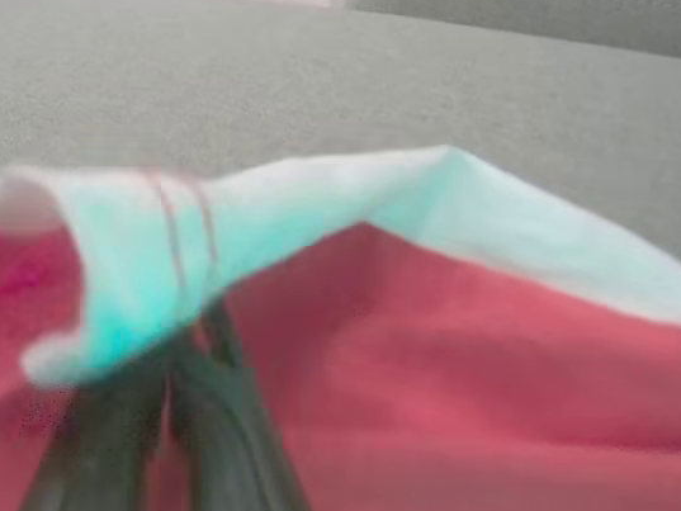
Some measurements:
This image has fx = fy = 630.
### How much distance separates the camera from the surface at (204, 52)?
Around 313 millimeters.

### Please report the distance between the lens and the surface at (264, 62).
Around 302 millimeters.

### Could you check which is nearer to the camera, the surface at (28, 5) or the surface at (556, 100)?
The surface at (556, 100).

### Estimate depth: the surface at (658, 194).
Around 229 millimeters.

